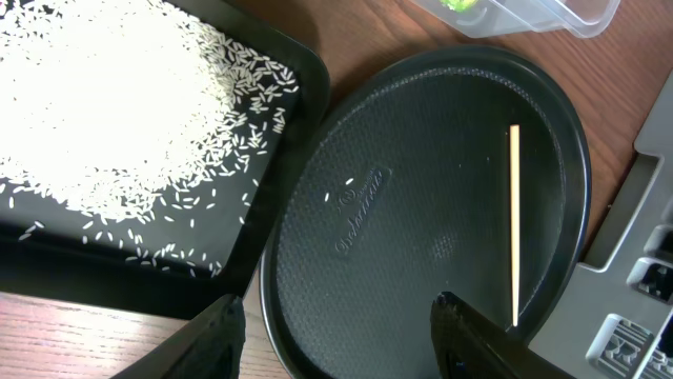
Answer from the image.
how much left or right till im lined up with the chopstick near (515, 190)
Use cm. 18.2 right
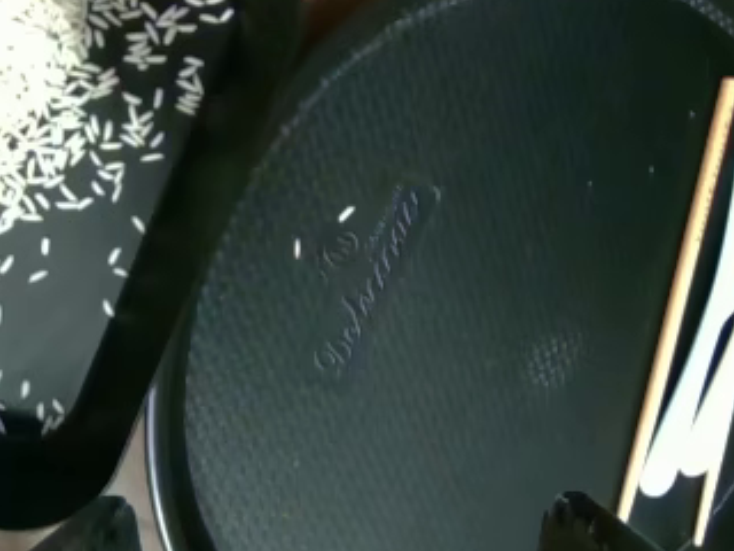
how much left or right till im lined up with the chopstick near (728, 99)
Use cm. 17.0 right
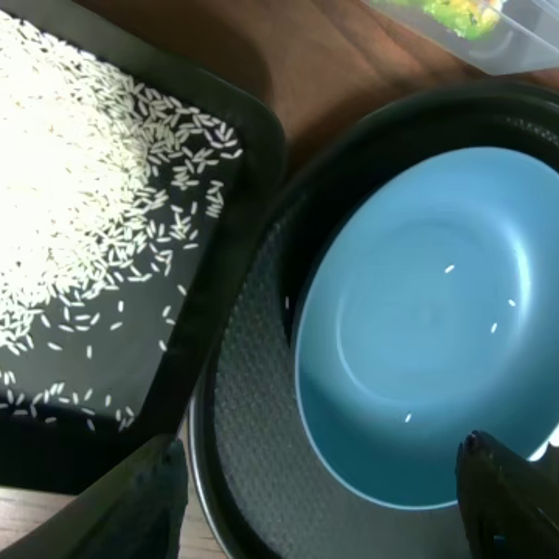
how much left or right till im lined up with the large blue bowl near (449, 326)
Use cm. 8.0 right
